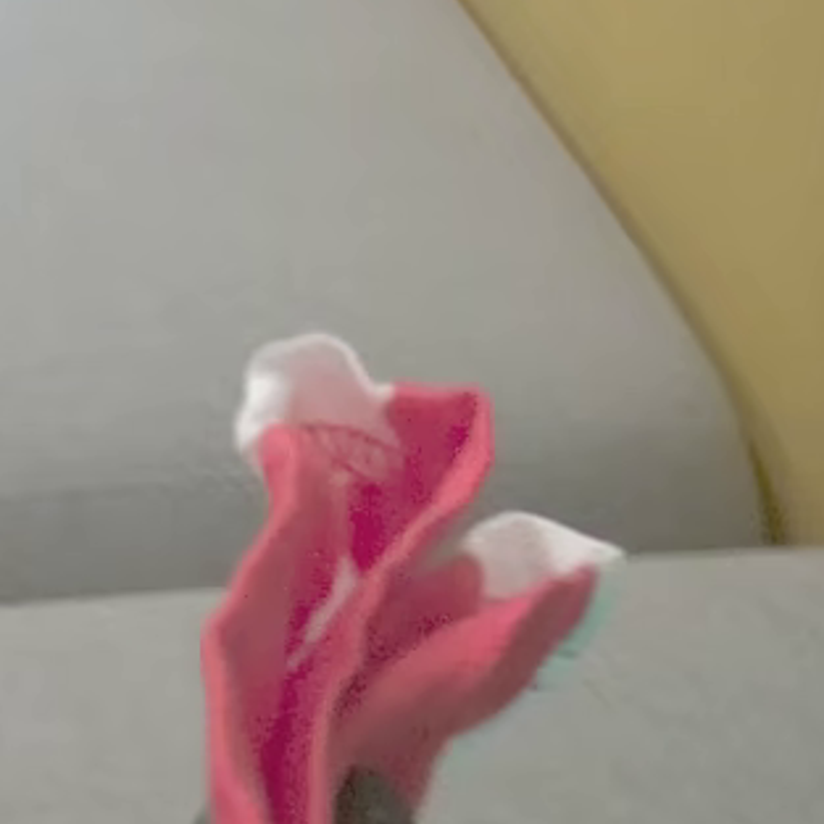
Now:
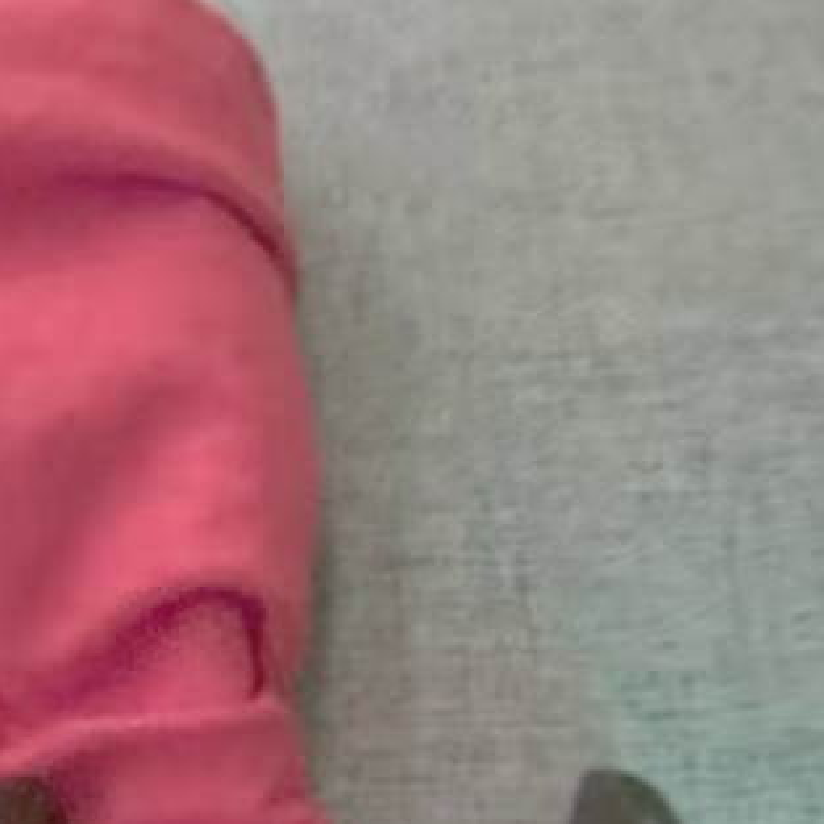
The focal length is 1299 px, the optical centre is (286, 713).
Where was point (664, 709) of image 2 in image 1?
out of view
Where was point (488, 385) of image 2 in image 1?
out of view
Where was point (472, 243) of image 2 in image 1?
out of view
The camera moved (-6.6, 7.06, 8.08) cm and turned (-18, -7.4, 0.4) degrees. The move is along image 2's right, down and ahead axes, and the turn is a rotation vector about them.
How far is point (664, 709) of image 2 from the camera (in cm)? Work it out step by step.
In image 1: out of view, so can't triangulate
Depth by eye: about 10.8 cm
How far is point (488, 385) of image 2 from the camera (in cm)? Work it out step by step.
In image 1: out of view, so can't triangulate
Depth by eye: about 12.9 cm
